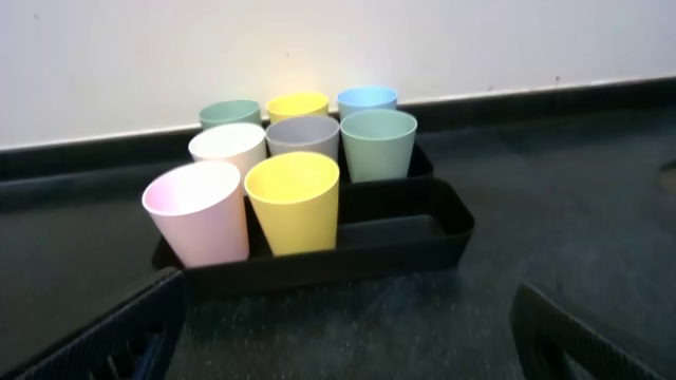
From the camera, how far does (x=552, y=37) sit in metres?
0.52

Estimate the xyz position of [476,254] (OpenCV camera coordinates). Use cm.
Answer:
(13.4, 5.9, 31.6)

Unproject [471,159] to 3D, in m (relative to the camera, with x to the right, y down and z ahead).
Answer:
(0.193, -0.043, 0.470)

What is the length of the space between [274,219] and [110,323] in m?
0.19

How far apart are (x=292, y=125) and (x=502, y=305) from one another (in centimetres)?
28.3

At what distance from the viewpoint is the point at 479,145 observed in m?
0.51

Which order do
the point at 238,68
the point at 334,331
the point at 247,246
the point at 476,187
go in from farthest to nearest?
the point at 238,68
the point at 476,187
the point at 247,246
the point at 334,331

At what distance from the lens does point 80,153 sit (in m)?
0.52

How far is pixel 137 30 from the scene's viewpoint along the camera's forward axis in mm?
476

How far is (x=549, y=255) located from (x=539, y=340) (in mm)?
267

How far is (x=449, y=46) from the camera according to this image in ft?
1.70

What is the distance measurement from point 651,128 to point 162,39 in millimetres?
741

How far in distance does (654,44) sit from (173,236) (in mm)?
741

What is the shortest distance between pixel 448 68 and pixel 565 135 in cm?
20.5

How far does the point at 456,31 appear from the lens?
506 mm

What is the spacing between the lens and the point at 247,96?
0.53 meters

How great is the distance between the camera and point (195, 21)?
47.6cm

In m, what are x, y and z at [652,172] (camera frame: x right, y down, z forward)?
(0.392, -0.023, 0.415)

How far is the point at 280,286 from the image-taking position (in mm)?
290

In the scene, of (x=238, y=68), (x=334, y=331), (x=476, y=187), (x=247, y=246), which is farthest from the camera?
(x=238, y=68)

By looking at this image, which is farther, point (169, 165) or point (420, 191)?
point (169, 165)

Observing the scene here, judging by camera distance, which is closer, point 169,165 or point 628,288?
point 628,288

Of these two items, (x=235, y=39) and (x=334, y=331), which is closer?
(x=334, y=331)
